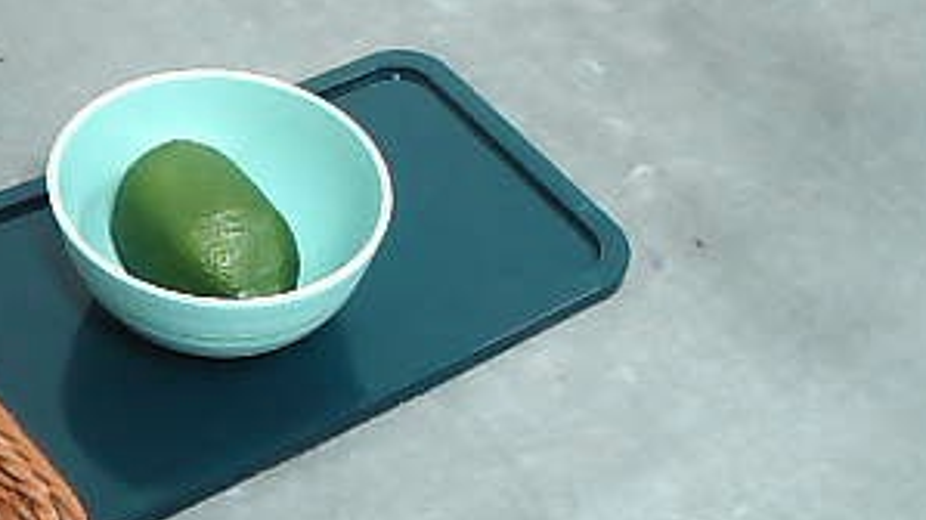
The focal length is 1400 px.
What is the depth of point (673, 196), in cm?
60.2
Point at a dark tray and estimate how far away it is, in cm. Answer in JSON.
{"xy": [500, 242], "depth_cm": 57.0}
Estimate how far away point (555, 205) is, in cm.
58.7
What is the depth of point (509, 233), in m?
0.574
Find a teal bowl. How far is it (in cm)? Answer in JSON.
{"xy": [332, 177], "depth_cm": 52.5}
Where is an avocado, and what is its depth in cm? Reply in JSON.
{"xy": [209, 221], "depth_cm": 49.9}
